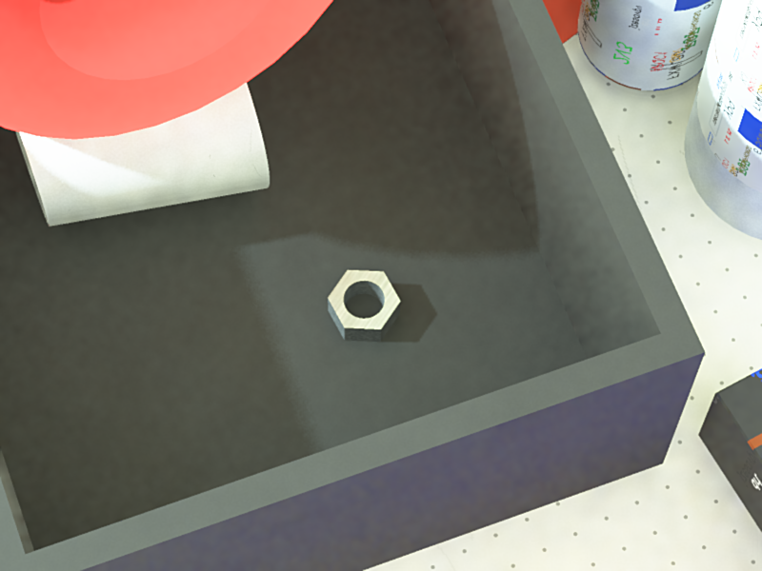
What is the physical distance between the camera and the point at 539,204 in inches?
36.64

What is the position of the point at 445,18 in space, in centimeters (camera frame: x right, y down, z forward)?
(2.8, -11.5, 98.7)

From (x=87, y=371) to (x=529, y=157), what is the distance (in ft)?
0.654

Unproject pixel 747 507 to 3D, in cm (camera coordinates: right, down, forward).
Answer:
(14.6, 8.9, 91.5)

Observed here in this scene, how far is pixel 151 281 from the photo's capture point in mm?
950

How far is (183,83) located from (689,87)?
0.801ft

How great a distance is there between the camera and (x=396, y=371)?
935mm

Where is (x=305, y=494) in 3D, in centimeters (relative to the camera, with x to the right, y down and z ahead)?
(-2.6, 7.2, 79.4)

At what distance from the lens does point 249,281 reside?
3.120ft

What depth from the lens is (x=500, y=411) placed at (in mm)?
804

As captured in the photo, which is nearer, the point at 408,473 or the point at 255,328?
the point at 408,473

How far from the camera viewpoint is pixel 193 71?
2.867 ft

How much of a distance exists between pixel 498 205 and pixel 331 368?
0.102 metres

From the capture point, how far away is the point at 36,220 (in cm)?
96.1

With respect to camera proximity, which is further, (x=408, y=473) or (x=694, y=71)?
(x=694, y=71)

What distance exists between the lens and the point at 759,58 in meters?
0.853

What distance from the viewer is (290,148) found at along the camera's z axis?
97.6cm

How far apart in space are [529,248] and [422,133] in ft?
0.229

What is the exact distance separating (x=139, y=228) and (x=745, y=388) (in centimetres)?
26.1

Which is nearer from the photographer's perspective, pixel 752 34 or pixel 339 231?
pixel 752 34

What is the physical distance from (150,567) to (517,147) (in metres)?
0.245
